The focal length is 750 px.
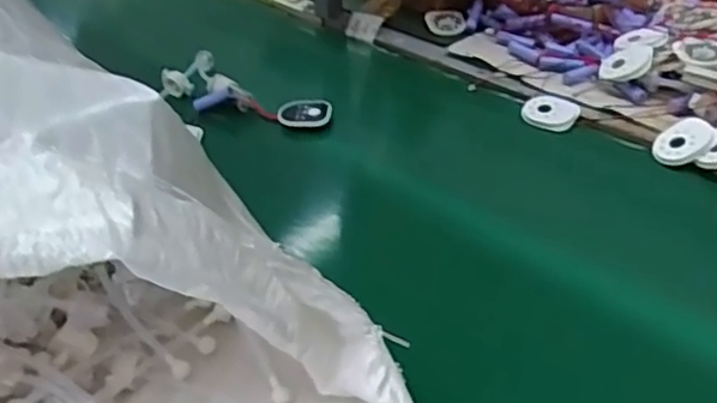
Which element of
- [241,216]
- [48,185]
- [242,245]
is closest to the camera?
[48,185]

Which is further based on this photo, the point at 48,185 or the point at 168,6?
the point at 168,6

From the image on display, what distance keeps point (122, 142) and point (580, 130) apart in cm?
52.0

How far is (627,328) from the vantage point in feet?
1.989

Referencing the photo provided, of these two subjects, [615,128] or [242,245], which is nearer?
[242,245]

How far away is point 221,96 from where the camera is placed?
0.881m

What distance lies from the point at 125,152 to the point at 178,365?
0.187m

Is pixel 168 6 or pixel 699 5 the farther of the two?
pixel 168 6

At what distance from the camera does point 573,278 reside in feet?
2.030

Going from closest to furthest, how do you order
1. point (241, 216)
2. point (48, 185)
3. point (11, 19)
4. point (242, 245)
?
1. point (48, 185)
2. point (242, 245)
3. point (11, 19)
4. point (241, 216)

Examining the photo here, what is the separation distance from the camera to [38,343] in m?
0.513

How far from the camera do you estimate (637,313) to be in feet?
2.005

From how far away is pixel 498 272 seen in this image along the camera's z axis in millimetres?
612

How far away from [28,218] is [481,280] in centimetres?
37.2

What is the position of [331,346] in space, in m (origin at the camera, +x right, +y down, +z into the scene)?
(-0.017, 0.090, 0.464)

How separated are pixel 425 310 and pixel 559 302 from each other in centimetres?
11.6

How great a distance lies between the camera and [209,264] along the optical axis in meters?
0.369

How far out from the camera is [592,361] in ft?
1.960

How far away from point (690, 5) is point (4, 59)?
0.825 m

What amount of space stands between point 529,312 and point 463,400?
0.296 ft

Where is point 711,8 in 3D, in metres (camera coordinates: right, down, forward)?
(0.428, -0.233, 0.905)

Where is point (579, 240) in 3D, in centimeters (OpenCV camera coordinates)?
(19.0, 3.3, 64.1)

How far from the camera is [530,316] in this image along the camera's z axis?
1.979 feet
